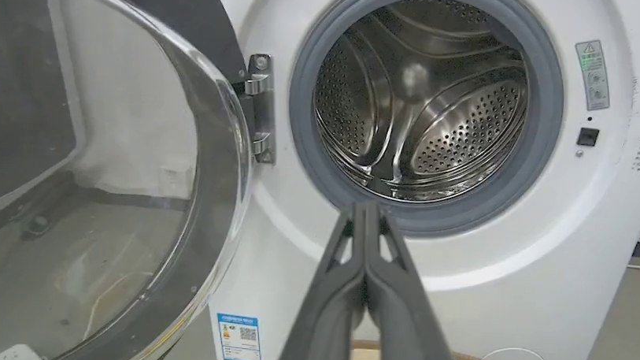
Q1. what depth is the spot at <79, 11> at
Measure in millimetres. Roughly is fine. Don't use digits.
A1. Two hundred eighty-five millimetres.

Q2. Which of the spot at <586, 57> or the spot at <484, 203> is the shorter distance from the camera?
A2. The spot at <586, 57>.

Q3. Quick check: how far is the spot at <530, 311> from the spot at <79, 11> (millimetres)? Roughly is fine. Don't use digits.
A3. Six hundred five millimetres.

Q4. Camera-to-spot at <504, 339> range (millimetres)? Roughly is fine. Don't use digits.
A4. Five hundred forty-four millimetres.

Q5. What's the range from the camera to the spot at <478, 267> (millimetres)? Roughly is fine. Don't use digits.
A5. Five hundred twenty-three millimetres.

